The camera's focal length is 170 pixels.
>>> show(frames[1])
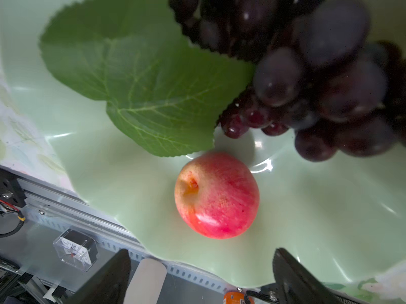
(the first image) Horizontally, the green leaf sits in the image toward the left.
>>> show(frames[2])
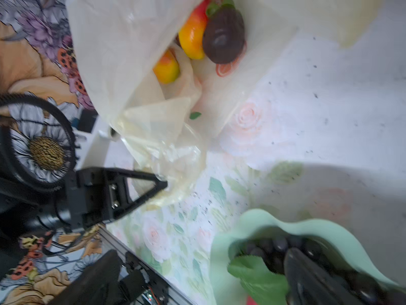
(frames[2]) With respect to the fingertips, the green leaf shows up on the right side of the frame.
